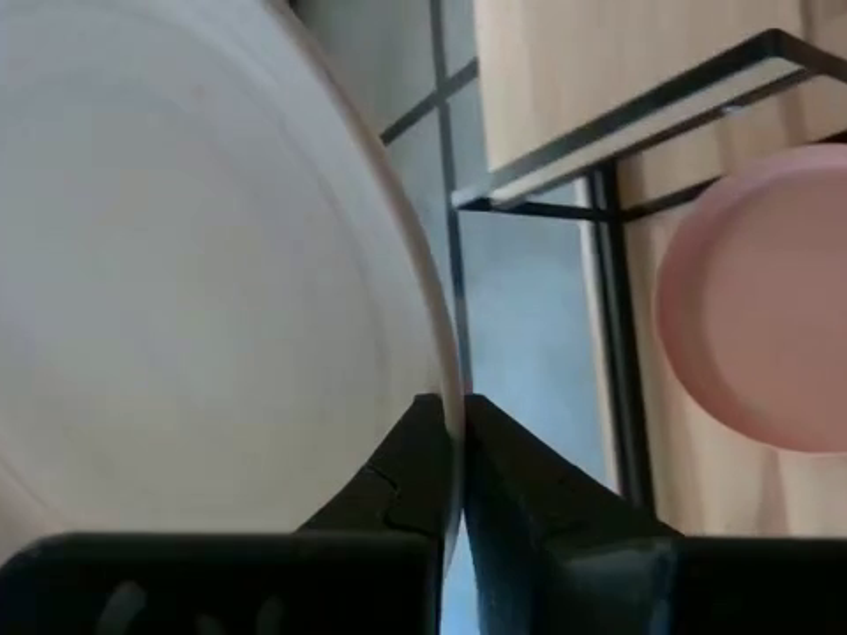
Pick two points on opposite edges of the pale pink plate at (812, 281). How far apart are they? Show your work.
Real size ≈ 18.6 cm
Edges: (811, 147), (811, 452)
Size in pixels = 452 − 147 = 305 px
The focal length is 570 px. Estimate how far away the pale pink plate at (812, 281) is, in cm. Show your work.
Depth = focal length × real size / size in pixels = 570 × 18.6 / 305 = 34.8 cm
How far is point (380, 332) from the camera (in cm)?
11.8
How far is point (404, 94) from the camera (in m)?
2.47
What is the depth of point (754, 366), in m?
0.38
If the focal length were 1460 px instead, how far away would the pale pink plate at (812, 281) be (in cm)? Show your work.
Depth = focal length × real size / size in pixels = 1460 × 18.6 / 305 = 89.0 cm
